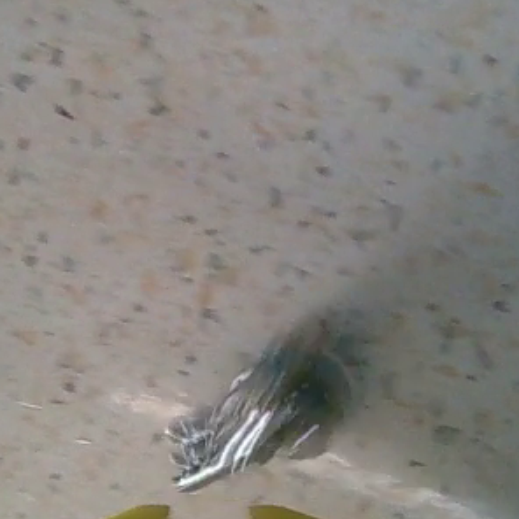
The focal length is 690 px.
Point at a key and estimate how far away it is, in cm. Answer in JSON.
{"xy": [258, 418], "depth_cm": 11.4}
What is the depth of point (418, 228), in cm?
10.0
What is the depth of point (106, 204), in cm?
12.7
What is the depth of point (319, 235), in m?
0.11
